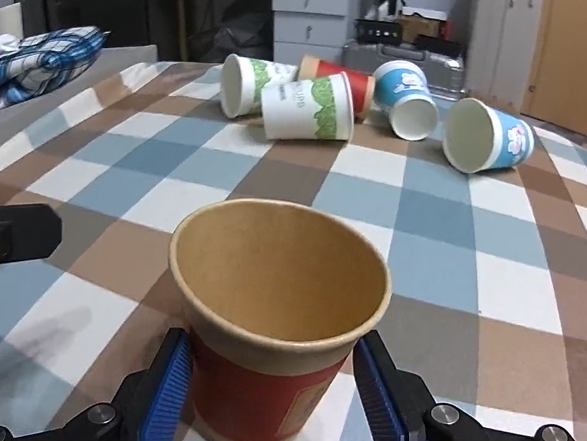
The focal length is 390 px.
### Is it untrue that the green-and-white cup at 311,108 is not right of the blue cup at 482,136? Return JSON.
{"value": "no"}

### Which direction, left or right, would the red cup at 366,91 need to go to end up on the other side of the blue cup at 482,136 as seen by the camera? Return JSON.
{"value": "right"}

